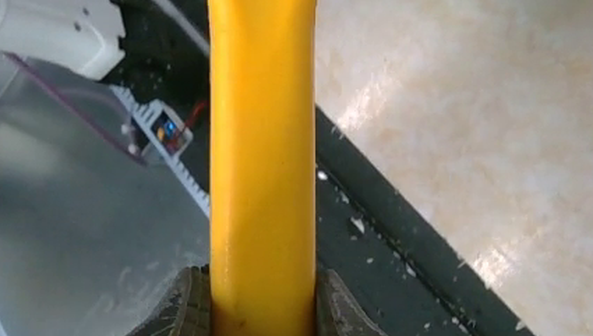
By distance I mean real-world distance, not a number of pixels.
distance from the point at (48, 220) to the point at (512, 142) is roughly 57 centimetres
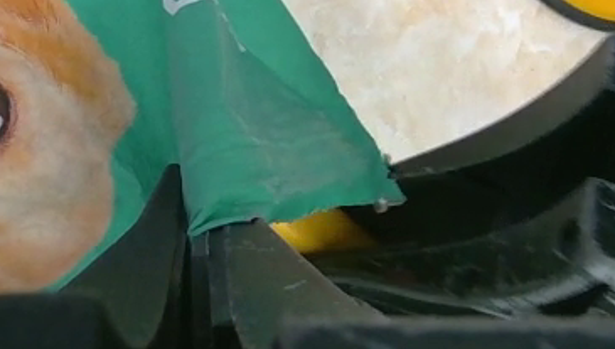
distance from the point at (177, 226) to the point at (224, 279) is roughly 2 centimetres
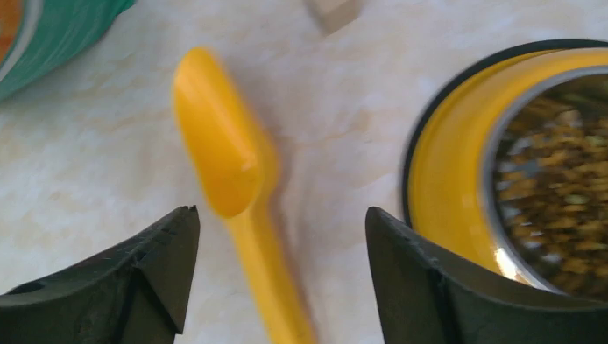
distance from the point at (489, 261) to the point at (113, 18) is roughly 35 centimetres
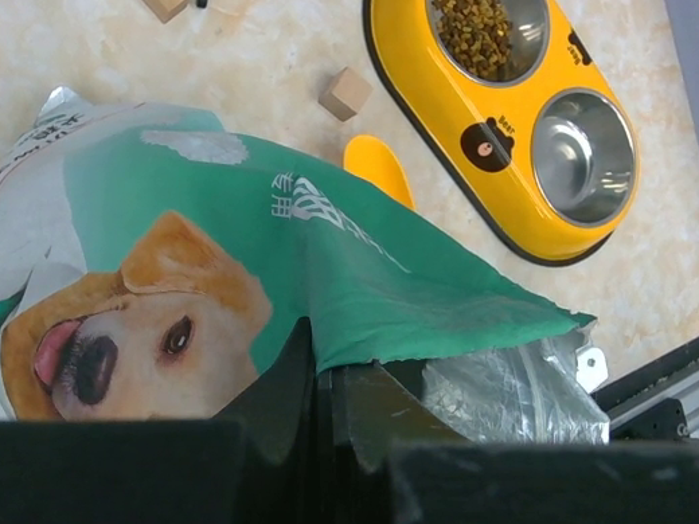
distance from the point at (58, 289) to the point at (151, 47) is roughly 30 centimetres
